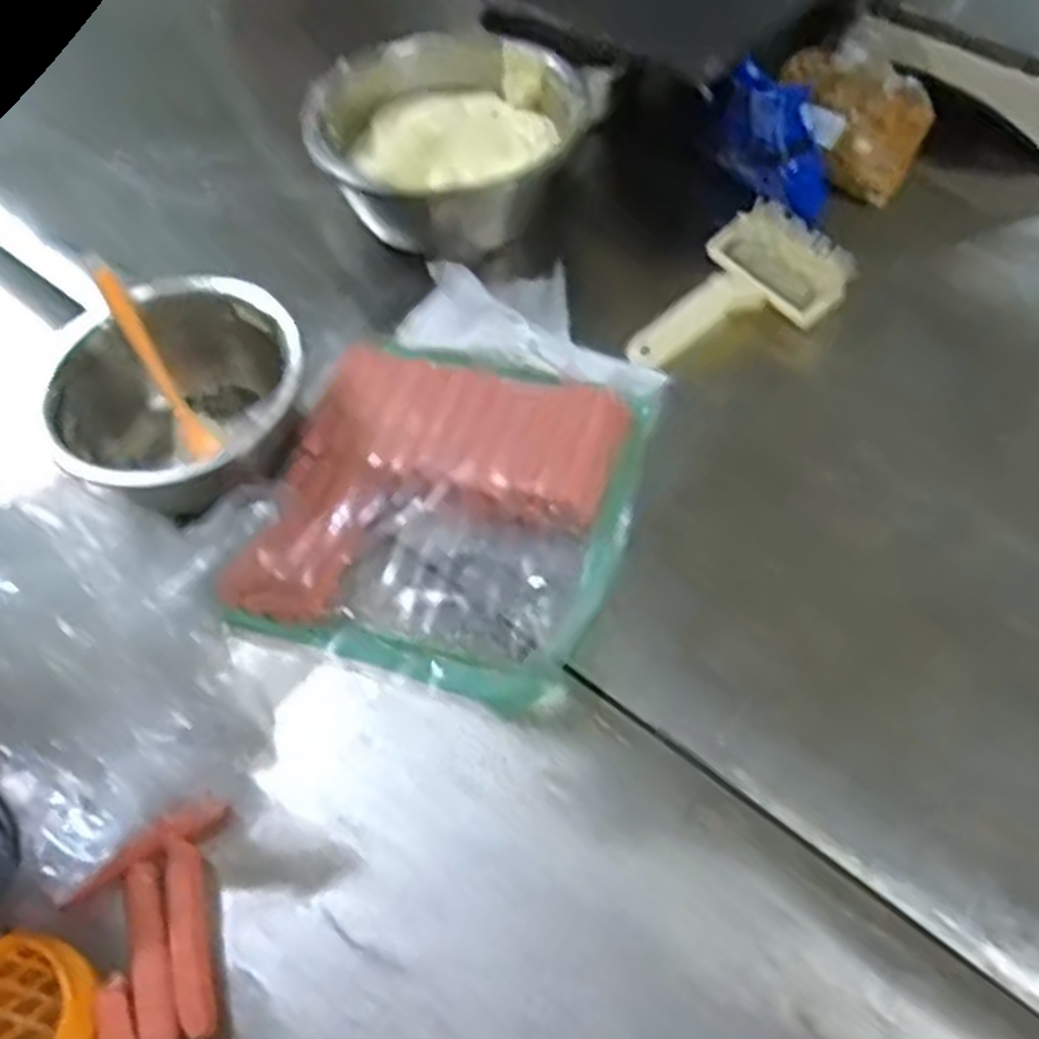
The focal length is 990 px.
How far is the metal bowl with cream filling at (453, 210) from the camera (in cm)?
92.8
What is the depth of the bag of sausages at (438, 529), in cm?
73.2
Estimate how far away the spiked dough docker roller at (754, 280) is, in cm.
84.4
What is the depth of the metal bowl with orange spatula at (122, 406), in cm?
75.7
